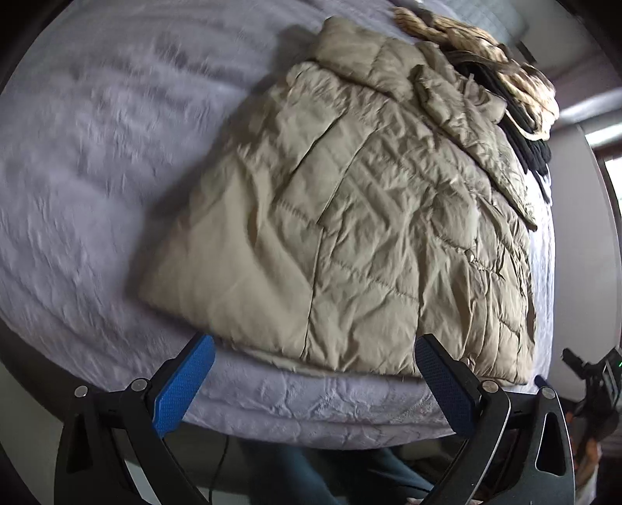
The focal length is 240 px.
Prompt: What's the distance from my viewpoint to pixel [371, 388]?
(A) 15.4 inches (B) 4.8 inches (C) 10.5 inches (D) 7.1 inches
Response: (D)

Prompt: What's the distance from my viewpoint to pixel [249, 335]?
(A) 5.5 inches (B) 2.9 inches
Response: (A)

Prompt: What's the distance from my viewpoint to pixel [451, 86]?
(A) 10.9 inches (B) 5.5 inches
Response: (A)

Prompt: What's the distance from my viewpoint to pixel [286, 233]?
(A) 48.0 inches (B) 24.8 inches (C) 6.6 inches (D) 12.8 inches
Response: (C)

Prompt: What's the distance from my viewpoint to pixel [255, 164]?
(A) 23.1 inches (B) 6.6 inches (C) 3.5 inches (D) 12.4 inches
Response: (B)

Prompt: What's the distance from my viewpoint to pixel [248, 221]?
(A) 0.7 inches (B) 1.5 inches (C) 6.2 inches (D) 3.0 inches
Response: (C)

